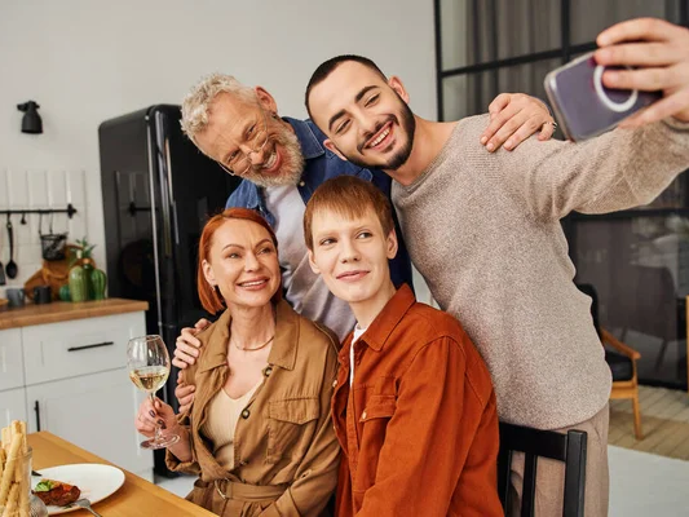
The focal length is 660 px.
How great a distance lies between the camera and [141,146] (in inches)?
136

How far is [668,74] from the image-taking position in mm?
745

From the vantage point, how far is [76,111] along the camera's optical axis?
3.69 metres

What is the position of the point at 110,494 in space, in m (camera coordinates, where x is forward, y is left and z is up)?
(1.36, 0.49, -0.49)

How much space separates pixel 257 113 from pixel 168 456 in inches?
37.9

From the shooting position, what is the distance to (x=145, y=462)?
3.35m

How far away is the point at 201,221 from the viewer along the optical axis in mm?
3398

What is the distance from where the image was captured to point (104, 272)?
3.75 meters

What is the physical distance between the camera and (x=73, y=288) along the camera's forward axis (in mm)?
3441

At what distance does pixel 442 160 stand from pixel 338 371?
576mm

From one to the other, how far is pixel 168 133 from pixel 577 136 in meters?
2.87

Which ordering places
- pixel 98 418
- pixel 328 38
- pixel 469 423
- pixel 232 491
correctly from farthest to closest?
pixel 328 38, pixel 98 418, pixel 232 491, pixel 469 423

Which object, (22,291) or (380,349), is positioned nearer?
(380,349)

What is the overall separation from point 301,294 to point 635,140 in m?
1.20

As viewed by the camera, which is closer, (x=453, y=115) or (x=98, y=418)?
(x=98, y=418)

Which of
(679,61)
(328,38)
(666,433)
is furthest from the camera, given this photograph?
(328,38)

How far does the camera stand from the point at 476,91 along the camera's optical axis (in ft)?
18.9

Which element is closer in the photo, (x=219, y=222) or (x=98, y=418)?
(x=219, y=222)

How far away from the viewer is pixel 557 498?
1.43 meters

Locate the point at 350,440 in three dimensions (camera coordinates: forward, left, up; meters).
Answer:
(1.41, -0.01, -0.39)

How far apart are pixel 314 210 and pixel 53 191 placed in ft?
8.71

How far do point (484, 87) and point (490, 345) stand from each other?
473 centimetres

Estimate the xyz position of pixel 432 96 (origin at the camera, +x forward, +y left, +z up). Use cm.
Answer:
(592, -79, 145)
